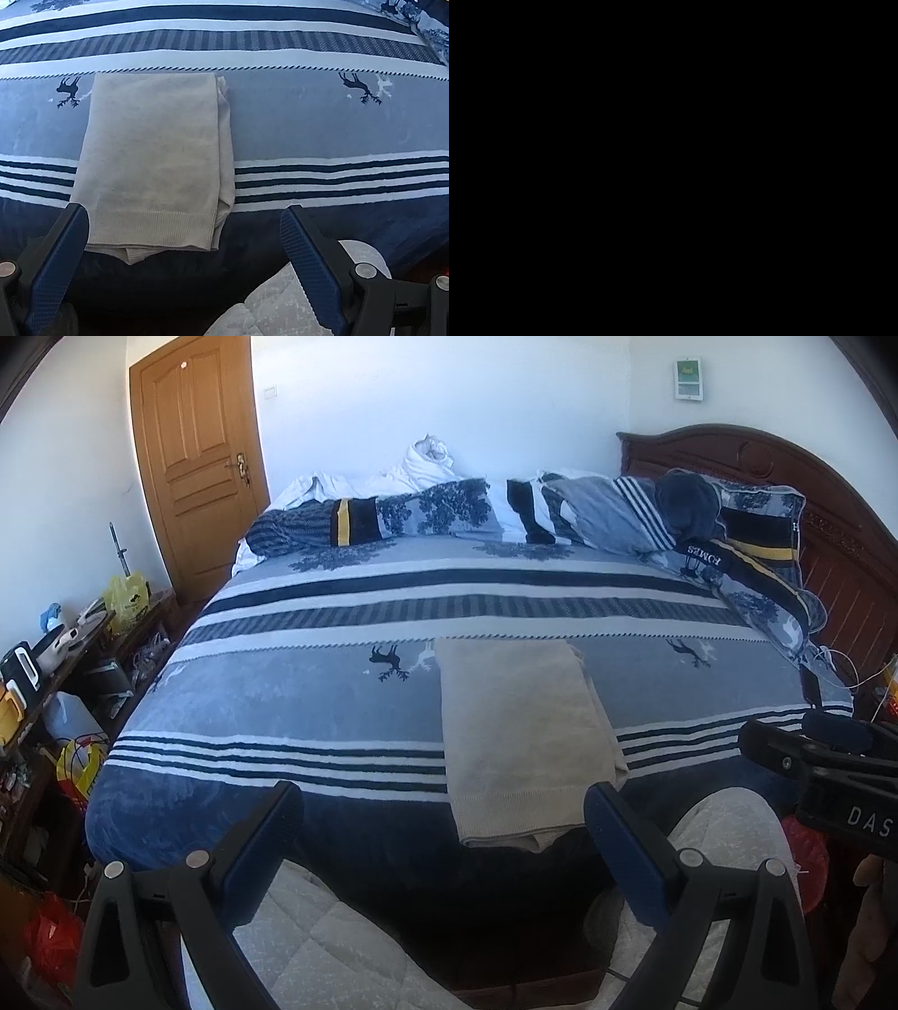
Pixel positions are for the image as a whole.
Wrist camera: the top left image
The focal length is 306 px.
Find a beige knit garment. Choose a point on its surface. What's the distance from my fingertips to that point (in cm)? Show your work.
Where the fingertips would meet: pixel (190, 208), depth ≈ 12.9 cm
Beige knit garment: pixel (158, 154), depth ≈ 44.3 cm
Forward = object depth − fingertip depth = 44.3 − 12.9 = 31.4 cm
Right of the fingertips ≈ -4.4 cm
Down from the fingertips ≈ 0.6 cm
Total distance = √(forward² + right² + down²) = √(31.4² + (-4.4)² + 0.6²) = 31.7 cm
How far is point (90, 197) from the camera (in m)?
0.41
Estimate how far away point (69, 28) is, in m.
0.83
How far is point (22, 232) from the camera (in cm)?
39.4
